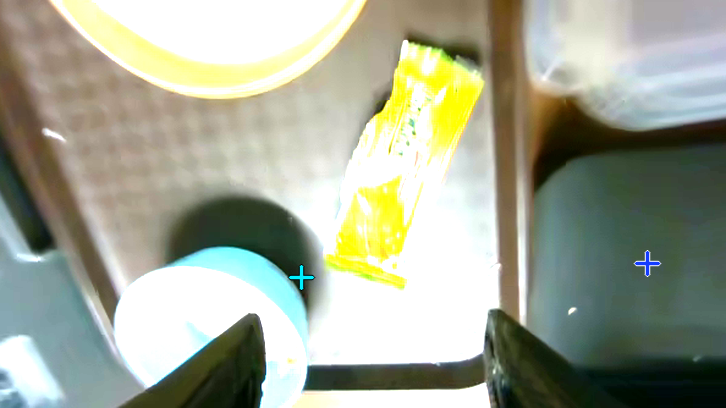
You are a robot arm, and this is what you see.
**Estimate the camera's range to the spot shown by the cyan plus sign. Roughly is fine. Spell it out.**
two hundred sixty-four millimetres

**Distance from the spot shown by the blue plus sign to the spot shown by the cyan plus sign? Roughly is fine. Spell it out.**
two hundred nine millimetres

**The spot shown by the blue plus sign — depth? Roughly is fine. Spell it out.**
two hundred twenty-five millimetres

